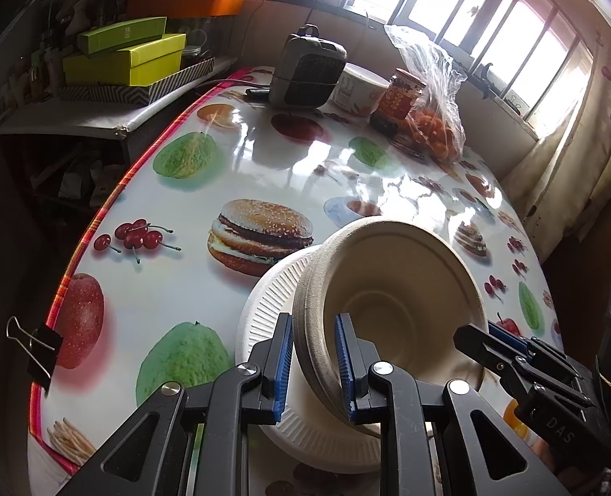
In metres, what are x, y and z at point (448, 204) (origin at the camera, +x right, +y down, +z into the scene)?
(0.234, -0.074, 0.364)

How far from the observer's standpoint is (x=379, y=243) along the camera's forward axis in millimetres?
160

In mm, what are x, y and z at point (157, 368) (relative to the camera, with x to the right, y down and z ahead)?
(-102, 81, 136)

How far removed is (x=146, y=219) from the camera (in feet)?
0.640

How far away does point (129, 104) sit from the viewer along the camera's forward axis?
0.302 metres

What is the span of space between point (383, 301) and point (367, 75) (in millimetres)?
456

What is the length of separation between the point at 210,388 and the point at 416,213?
32.0cm

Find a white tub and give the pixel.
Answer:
[360,91]

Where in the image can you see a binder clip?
(39, 346)

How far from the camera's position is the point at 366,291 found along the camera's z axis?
17.1 cm

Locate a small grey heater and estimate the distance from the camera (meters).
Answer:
(309, 68), 0.312 meters

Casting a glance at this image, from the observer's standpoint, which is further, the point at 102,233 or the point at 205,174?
the point at 205,174

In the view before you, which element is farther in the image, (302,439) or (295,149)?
(295,149)

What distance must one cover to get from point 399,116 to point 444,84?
0.585 feet

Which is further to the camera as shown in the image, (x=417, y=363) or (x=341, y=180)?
(x=341, y=180)

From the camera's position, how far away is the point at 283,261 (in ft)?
0.612

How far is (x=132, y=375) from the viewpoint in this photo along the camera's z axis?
126mm

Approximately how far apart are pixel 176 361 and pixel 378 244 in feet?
0.521

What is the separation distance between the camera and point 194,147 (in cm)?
26.3

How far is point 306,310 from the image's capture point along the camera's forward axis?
10.6cm
